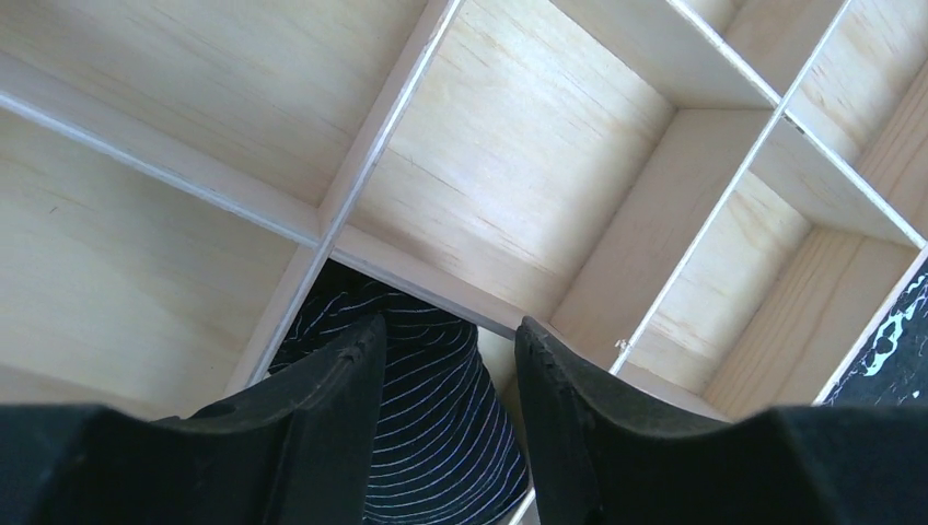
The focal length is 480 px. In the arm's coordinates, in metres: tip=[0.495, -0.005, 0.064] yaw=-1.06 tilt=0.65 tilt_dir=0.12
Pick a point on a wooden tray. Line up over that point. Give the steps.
Wooden tray: at (623, 168)
Going straight down, the gripper lands at: (442, 315)
Error right in the image ≈ 0.085 m
Error up in the image ≈ 0.044 m
Image right, in the arm's axes = (cos(yaw), sin(yaw)) = (cos(-1.06), sin(-1.06)) = (0.489, -0.872)
Image up, in the arm's axes = (-sin(yaw), cos(yaw)) = (0.872, 0.489)
Move = error right * image right + error up * image up = 0.085 * (0.489, -0.872) + 0.044 * (0.872, 0.489) = (0.080, -0.053) m
Target = tip + move = (0.495, -0.005) + (0.080, -0.053) = (0.575, -0.058) m
Length of the move = sqrt(0.080^2 + (-0.053)^2) = 0.096 m
Lined up to begin with (within 0.02 m)? 0.096 >= 0.02, so no
